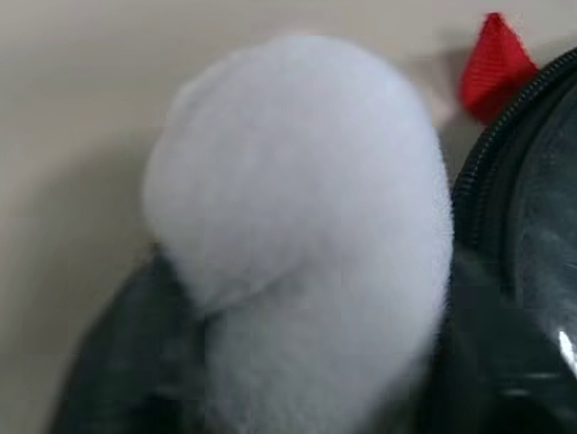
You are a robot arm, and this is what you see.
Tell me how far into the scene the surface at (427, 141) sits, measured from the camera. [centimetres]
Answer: About 7.9 centimetres
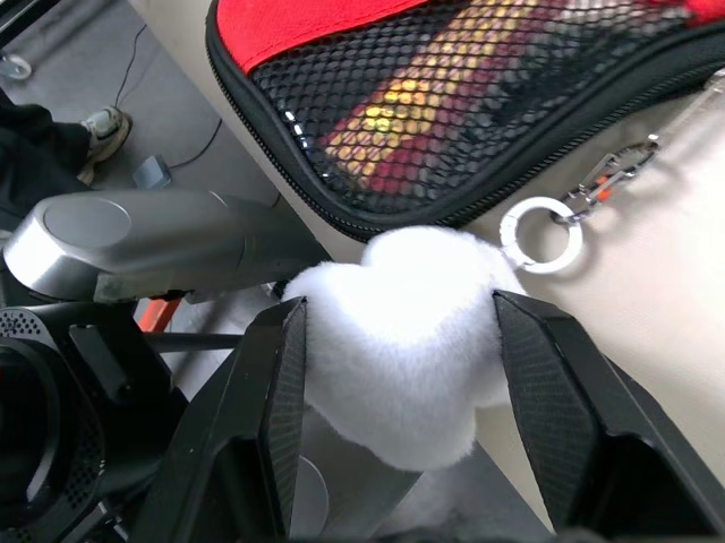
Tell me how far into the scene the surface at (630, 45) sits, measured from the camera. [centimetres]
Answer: About 11.5 centimetres
